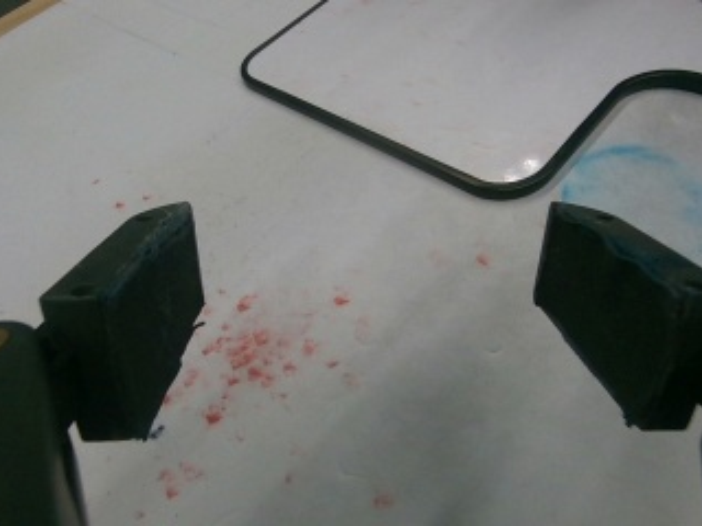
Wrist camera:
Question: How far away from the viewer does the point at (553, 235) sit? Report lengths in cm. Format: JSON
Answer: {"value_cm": 10.2}

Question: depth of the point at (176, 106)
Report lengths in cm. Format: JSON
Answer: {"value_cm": 23.0}

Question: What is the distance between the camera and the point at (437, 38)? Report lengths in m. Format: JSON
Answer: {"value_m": 0.213}

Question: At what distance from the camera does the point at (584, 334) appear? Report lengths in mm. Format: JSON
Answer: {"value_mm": 94}

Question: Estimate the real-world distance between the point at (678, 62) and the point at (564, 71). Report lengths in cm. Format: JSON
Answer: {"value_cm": 3.9}

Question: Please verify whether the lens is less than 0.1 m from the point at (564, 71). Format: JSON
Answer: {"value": false}

